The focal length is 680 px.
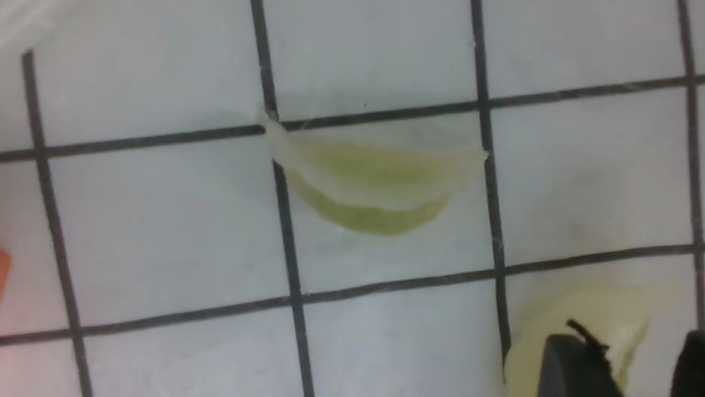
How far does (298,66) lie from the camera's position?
0.544ft

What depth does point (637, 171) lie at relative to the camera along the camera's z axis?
17.7 centimetres

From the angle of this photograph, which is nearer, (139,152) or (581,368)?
(581,368)

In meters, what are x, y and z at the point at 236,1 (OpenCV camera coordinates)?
(-0.027, -0.046, 0.163)

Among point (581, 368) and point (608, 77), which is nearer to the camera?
point (581, 368)

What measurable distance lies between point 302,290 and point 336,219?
2.0cm

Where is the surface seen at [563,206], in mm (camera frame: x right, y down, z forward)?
(55, 2, 177)

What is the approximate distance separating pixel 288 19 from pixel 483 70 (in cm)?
4.9

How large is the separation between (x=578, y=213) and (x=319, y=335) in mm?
74

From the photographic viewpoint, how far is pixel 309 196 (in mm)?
168

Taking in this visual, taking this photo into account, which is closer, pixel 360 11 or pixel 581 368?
pixel 581 368

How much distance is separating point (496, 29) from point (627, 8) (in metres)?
0.034

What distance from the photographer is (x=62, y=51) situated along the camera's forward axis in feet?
0.524

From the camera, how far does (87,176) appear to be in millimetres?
164

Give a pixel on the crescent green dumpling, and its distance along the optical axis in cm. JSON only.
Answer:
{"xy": [371, 186], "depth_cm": 16.8}

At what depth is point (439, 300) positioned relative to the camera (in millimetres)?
177

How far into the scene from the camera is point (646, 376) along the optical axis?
187 millimetres

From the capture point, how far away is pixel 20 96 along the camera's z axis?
16.0 cm
